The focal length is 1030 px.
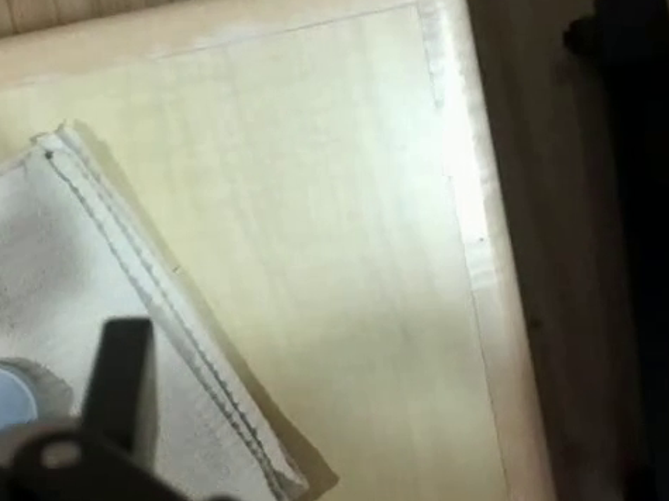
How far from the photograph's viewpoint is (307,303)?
19.61 inches

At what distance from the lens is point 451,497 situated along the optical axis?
0.516m

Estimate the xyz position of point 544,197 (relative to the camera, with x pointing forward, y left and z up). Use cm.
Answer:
(130.4, -25.6, 6.5)

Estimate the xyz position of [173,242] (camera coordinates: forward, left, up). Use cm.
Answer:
(48.8, 7.7, 0.4)

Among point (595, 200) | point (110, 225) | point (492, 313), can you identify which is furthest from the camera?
point (595, 200)

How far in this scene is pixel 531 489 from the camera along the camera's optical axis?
52.1 cm

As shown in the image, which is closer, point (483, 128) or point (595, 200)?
point (483, 128)

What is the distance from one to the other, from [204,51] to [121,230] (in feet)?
0.302

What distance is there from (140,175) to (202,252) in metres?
0.047

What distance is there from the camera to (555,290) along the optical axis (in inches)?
51.83

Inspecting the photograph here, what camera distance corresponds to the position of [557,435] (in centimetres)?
133.5

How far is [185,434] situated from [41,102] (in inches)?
6.70

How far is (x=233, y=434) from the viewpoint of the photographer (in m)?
0.485

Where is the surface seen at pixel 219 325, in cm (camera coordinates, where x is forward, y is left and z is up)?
(49.4, 5.6, -3.6)

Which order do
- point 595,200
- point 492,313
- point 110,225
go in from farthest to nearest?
point 595,200 > point 492,313 > point 110,225

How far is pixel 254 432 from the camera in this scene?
0.492 m

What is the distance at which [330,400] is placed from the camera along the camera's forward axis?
1.655 feet

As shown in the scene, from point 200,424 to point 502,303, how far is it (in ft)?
0.513

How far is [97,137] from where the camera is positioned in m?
0.478

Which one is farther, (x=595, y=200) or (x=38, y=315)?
(x=595, y=200)

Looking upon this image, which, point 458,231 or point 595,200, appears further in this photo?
point 595,200

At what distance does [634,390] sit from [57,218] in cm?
102.4

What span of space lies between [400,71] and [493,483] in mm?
207
